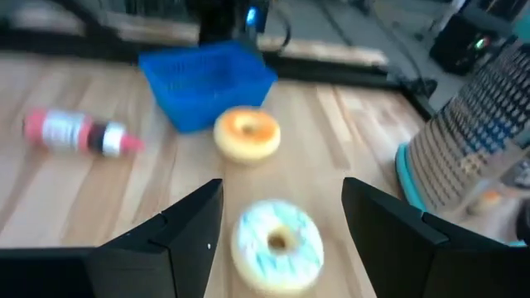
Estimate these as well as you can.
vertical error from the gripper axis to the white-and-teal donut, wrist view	107 millimetres down
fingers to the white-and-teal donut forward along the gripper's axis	100 millimetres
